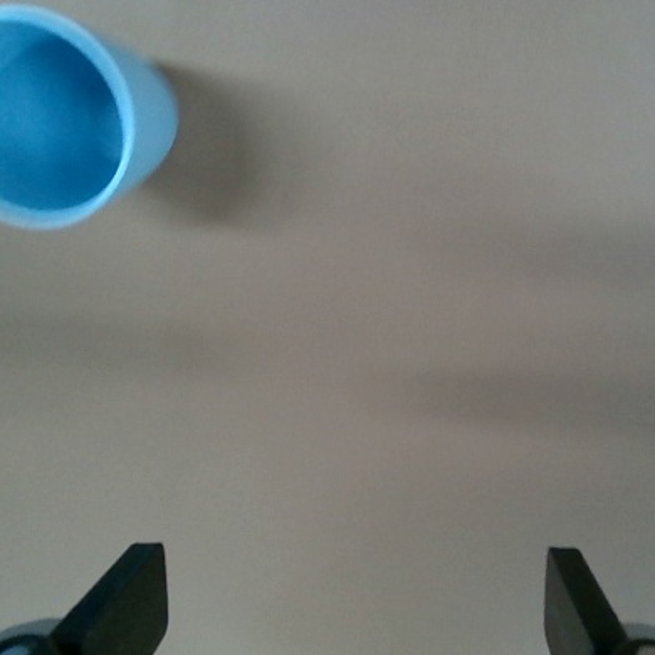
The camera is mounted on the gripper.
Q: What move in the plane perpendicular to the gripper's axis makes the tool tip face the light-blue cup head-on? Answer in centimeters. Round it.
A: Move 16 centimetres left and 14 centimetres up.
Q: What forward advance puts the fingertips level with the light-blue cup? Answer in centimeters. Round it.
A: Roughly 17 centimetres.
